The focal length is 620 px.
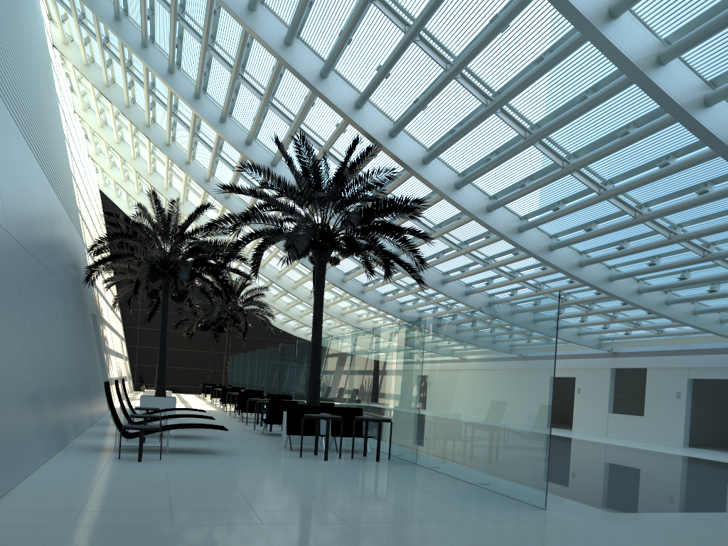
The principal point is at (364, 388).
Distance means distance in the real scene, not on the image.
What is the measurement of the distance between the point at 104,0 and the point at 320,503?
1755cm

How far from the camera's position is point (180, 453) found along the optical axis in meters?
10.6

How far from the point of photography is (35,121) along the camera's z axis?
14.0 meters

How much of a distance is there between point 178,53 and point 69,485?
1507 cm

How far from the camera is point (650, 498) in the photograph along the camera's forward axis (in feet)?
30.4

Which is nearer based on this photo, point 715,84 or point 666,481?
point 715,84

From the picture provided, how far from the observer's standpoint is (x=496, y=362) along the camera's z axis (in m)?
8.75

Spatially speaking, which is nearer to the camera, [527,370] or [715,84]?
[527,370]

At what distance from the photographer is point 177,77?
1818cm

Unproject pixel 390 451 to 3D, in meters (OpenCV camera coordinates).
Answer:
(0.48, 1.13, 11.06)

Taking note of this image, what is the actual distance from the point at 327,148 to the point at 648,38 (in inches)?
358

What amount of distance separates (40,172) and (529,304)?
440 inches

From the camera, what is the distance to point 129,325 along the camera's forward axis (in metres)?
41.1

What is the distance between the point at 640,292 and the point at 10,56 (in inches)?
594

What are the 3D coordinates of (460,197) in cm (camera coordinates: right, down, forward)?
(225, -444, 1446)

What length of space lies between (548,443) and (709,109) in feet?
18.3

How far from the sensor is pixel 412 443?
11.2 metres

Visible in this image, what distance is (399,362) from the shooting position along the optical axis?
11.0 meters

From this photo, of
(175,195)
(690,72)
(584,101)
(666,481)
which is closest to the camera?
(690,72)

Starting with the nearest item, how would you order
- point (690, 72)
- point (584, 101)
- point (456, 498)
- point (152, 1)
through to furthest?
point (456, 498) < point (690, 72) < point (584, 101) < point (152, 1)

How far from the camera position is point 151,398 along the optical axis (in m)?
17.8

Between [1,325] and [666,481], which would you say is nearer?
[1,325]

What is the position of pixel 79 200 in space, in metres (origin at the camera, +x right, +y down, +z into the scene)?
(-10.35, -6.84, 22.53)
